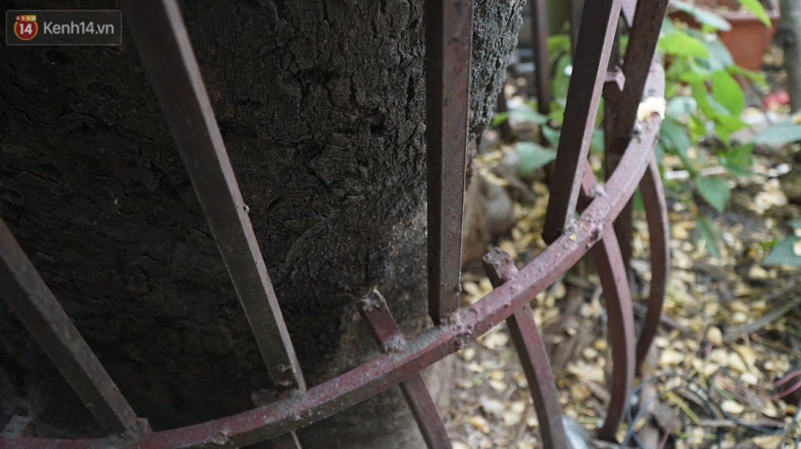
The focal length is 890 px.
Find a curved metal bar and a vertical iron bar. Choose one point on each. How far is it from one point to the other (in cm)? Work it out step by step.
Curved metal bar: at (616, 327), depth ≈ 65.0 cm
Vertical iron bar: at (411, 384), depth ≈ 53.4 cm
Gap in the image plane ≈ 15.4 cm
Depth gap = 65.0 − 53.4 = 11.6 cm
Straight-line distance = √(gap in the image plane² + depth gap²) = √(15.4² + 11.6²) = 19.3 cm
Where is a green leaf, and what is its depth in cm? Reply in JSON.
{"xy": [681, 44], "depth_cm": 82.8}
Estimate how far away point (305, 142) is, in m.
0.481
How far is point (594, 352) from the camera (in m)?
0.863
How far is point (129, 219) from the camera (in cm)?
51.0
